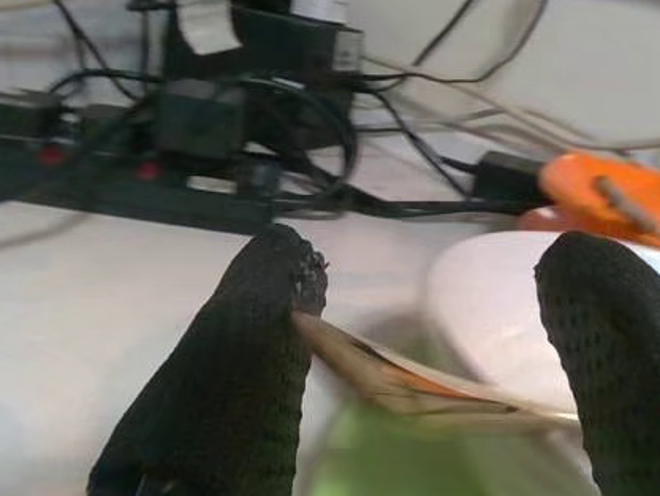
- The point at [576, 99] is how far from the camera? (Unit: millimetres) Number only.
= 525
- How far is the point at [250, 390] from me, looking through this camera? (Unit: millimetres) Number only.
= 69
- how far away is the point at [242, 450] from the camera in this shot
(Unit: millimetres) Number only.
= 65
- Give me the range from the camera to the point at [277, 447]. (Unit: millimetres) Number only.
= 75
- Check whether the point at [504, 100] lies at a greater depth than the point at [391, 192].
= Yes
